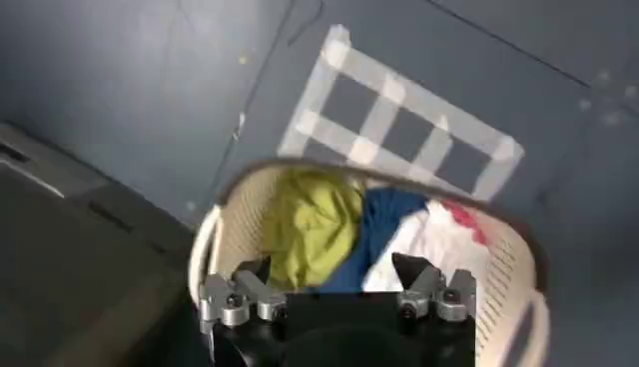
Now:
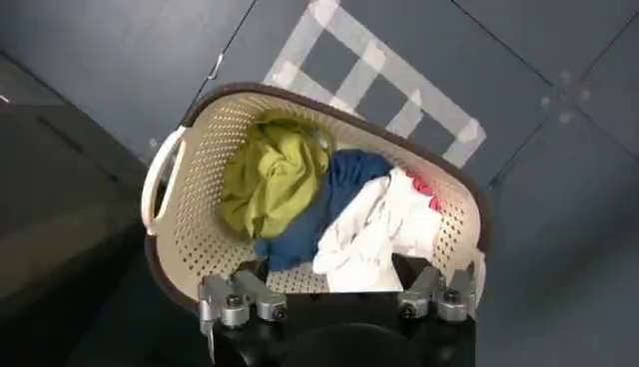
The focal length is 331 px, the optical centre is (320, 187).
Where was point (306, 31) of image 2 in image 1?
[321, 78]
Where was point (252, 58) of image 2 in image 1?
[272, 112]
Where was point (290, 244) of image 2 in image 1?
[335, 291]
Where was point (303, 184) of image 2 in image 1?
[340, 233]
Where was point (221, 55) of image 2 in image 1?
[242, 114]
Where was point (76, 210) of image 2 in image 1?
[132, 293]
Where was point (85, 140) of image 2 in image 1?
[131, 215]
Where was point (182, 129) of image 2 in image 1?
[217, 208]
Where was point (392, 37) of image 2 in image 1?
[409, 68]
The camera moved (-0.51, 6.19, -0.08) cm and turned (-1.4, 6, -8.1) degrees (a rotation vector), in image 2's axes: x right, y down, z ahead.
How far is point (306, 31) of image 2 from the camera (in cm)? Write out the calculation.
In image 1: (321, 78)
Lens distortion: small
Without the rotation = (321, 78) rotated by (1.4, -6, 8.1) degrees = (302, 67)
Shift in y = 67 − 31 = 36 px
Pixels from centre = 67 − 187 = -120 px
Depth = (focal length × move down − pixels from centre × move ahead) ÷ shift = (331 × 6.19 − (-120) × (-0.08)) ÷ 36 = (2048.89 − 9.6) ÷ 36 = 2039.29 ÷ 36 = 56.6 cm
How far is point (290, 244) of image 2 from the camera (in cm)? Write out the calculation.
In image 1: (335, 291)
Lens distortion: small
Without the rotation = (335, 291) rotated by (1.4, -6, 8.1) degrees = (286, 281)
Shift in y = 281 − 244 = 37 px
Pixels from centre = 281 − 187 = 94 px
Depth = (focal length × move down − pixels from centre × move ahead) ÷ shift = (331 × 6.19 − 94 × (-0.08)) ÷ 37 = (2048.89 − (-7.52)) ÷ 37 = 2056.41 ÷ 37 = 55.6 cm
